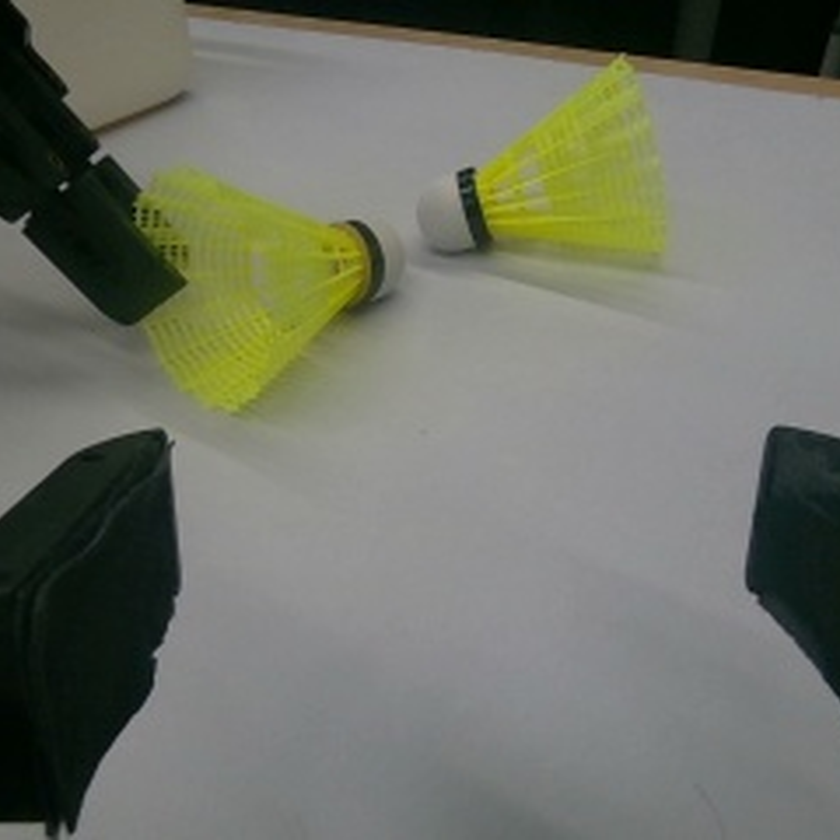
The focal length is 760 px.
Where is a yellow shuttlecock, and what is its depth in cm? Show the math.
Location: (278, 267)
Edges: (218, 408), (278, 207)
Size in pixels = √((278 - 218)² + (408 - 207)²) = 210 px
Physical size ≈ 5.8 cm
Distance from the camera = focal length · physical size / size in pixels = 760 · 5.8 / 210 = 21.0 cm
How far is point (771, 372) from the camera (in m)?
0.213
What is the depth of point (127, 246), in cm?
20.3
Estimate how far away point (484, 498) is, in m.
0.182
